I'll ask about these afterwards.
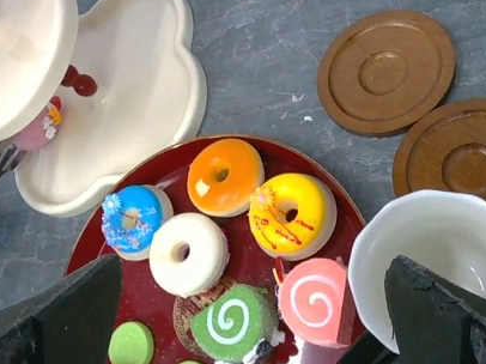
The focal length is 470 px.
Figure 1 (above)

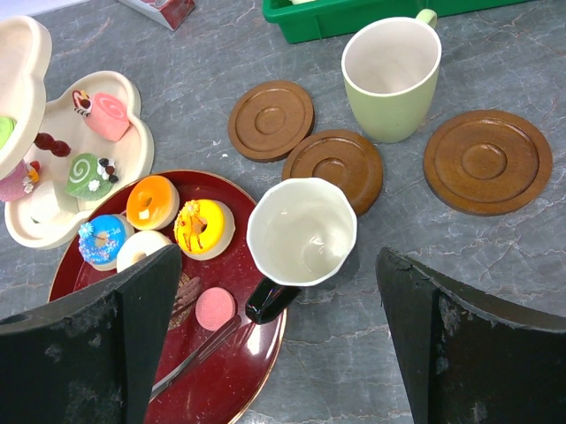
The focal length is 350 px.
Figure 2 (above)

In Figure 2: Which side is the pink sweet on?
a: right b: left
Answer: b
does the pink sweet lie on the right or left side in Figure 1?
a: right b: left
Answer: a
